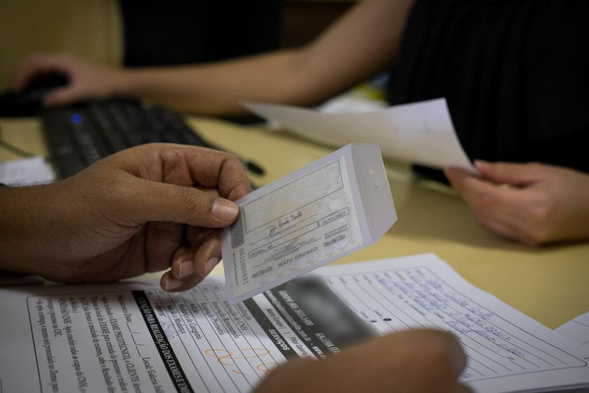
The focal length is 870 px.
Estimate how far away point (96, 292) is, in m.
0.576
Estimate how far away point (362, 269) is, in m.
0.632
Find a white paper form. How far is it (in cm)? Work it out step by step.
Location: (381, 128)
Edges: (243, 103), (460, 144)
Apparent span = sqrt((460 - 243)^2 + (144 - 103)^2) = 221 px
Actual span ≈ 18.6 cm
Distance = focal length * actual span / apparent span = 870 * 18.6 / 221 = 73.2 cm
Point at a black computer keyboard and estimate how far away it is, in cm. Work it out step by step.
Location: (112, 131)
Edges: (45, 133), (256, 165)
Apparent span = sqrt((256 - 45)^2 + (165 - 133)^2) = 213 px
Actual span ≈ 21.0 cm
Distance = focal length * actual span / apparent span = 870 * 21.0 / 213 = 85.8 cm
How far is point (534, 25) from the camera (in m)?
0.757
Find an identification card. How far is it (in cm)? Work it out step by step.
Location: (308, 220)
Edges: (225, 273), (384, 170)
Apparent span = sqrt((384 - 225)^2 + (273 - 170)^2) = 189 px
Actual span ≈ 11.5 cm
Distance = focal length * actual span / apparent span = 870 * 11.5 / 189 = 52.9 cm
